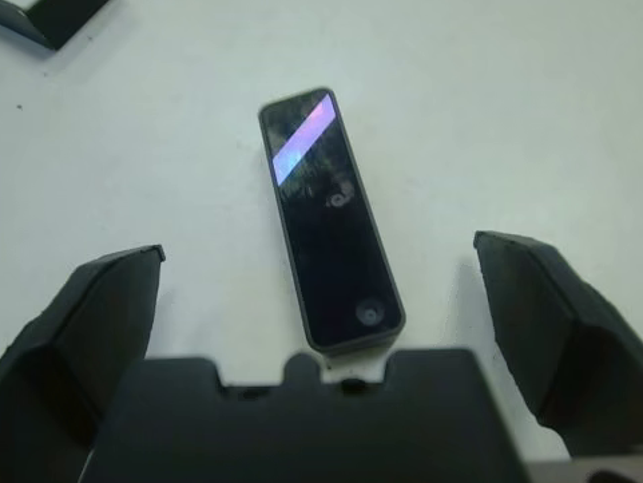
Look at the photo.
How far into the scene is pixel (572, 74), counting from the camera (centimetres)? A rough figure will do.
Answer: The camera is 15 cm from pixel (572, 74).
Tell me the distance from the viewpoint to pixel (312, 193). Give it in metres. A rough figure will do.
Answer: 0.12 m, roughly.
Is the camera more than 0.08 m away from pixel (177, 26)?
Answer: yes
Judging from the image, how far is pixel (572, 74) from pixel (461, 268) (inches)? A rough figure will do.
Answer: Best guess: 3 in.
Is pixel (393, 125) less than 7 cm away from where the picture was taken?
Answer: no
